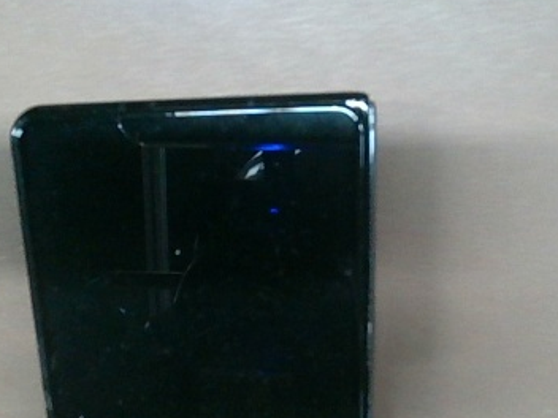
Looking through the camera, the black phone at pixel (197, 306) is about 5.0 inches away.
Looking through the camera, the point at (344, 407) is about 5.1 inches away.
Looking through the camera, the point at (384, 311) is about 5.4 inches away.
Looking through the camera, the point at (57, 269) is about 5.0 inches away.
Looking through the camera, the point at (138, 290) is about 5.0 inches away.
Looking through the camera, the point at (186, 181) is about 4.8 inches away.
